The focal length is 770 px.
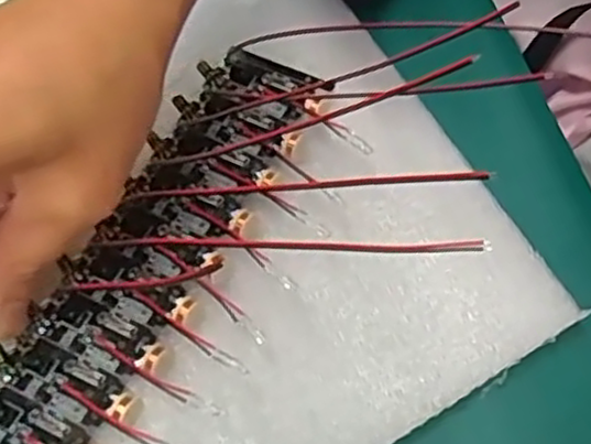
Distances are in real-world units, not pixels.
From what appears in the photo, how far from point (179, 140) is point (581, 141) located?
0.201m

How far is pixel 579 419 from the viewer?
0.222 metres

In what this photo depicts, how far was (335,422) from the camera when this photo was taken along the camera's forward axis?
0.729 ft

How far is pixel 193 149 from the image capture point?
0.260 m

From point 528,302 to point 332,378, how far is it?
0.064m

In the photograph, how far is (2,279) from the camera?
21.8 cm

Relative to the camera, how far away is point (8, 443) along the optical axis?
226 millimetres

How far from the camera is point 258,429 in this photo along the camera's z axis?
22.3cm

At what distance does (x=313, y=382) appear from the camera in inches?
8.94

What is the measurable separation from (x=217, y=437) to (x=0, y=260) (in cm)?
7.5

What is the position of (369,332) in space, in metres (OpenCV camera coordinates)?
(0.023, 0.033, 0.231)

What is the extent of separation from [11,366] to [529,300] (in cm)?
15.2

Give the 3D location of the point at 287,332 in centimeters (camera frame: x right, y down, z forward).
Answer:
(-0.1, 3.3, 23.4)

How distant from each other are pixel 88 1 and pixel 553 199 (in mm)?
151

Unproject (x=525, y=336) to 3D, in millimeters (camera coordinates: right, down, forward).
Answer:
(70, 35, 225)

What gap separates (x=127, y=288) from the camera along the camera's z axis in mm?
242

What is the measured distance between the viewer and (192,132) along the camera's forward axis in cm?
26.0
